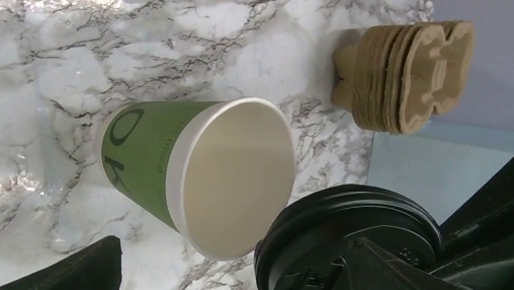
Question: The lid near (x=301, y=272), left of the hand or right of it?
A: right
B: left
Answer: A

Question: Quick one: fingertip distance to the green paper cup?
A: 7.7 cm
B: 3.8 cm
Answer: A

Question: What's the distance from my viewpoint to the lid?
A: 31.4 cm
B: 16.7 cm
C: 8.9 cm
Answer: B

